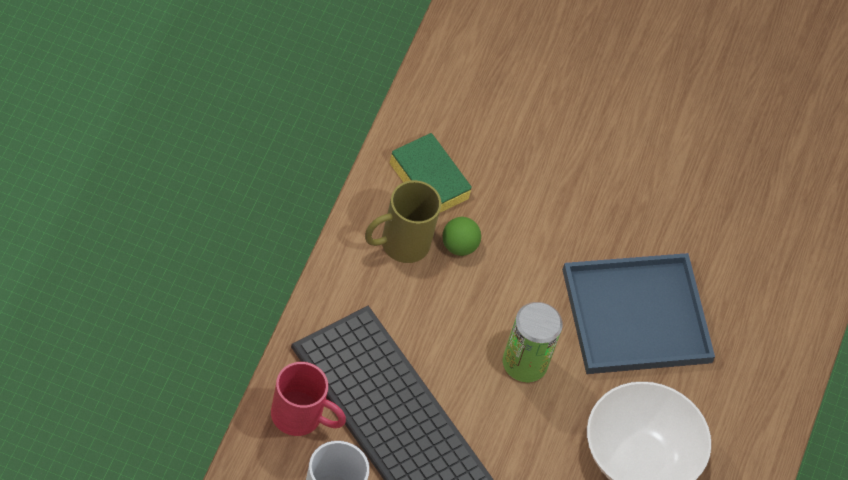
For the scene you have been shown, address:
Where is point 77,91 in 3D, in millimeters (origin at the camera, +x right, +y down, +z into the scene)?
(-650, -279, 5169)

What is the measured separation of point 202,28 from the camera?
17.340 ft

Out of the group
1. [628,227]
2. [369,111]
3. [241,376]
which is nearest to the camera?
[628,227]

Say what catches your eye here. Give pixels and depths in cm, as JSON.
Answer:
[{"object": "bowl", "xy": [648, 434], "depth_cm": 389.0}]

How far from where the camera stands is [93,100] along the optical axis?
5.163 meters

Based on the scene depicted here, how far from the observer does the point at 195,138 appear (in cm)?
515.0

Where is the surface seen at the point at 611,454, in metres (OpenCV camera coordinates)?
(0.263, 0.301, 3.863)

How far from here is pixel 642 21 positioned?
4283 millimetres

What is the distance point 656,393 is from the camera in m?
3.880

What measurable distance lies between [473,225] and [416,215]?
3.49 inches

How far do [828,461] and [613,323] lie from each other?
112.6cm

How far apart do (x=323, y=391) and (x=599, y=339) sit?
431mm

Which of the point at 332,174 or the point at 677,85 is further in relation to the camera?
the point at 332,174

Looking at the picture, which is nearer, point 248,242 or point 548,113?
point 548,113

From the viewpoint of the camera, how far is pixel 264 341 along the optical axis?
494.0cm

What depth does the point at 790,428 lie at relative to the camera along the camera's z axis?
3932 mm

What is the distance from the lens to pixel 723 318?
4015 millimetres

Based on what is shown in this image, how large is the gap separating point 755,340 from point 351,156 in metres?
1.361
